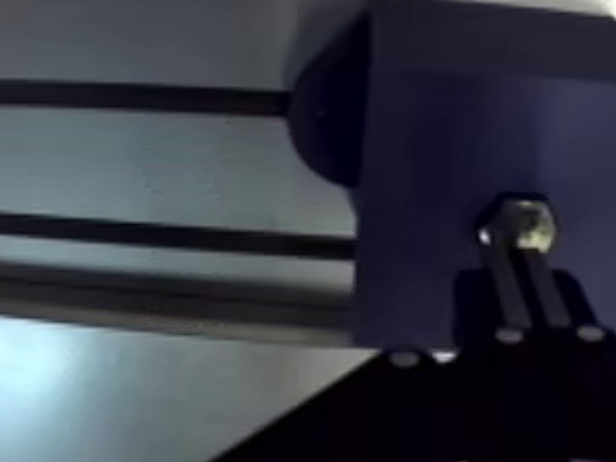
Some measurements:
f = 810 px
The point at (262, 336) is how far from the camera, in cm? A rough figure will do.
28 cm

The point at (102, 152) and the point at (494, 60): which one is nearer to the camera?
The point at (494, 60)

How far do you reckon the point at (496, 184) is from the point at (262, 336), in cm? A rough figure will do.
13 cm

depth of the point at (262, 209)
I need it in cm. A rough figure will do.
27 cm

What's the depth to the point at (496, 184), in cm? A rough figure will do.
18 cm

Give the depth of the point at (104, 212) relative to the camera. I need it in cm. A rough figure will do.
27 cm

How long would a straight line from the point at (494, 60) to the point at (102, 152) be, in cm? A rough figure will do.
14 cm

